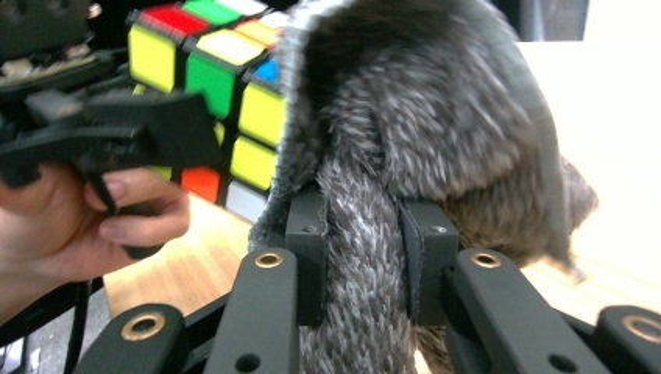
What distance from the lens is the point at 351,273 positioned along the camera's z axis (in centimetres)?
7.9

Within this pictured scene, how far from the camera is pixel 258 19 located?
0.363 ft

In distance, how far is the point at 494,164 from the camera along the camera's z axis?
8.4 cm

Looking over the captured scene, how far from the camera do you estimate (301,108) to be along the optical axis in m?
0.097

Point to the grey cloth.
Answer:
[437, 141]

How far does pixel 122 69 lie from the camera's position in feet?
0.540

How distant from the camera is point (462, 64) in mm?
79

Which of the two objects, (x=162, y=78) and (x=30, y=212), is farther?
(x=30, y=212)

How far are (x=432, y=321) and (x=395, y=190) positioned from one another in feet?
0.106

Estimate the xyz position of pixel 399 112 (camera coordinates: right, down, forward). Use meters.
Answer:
(0.017, -0.018, 0.084)

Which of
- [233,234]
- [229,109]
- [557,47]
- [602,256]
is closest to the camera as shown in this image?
[229,109]

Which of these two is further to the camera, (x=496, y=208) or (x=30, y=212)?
(x=30, y=212)

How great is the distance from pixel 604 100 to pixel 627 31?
2181mm

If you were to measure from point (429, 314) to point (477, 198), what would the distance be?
0.035 meters

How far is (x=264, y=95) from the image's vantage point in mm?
94

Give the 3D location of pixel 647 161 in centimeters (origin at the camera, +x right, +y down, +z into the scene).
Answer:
(23.0, -1.8, 24.3)

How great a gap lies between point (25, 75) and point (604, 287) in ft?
0.976

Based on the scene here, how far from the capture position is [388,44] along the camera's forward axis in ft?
0.270
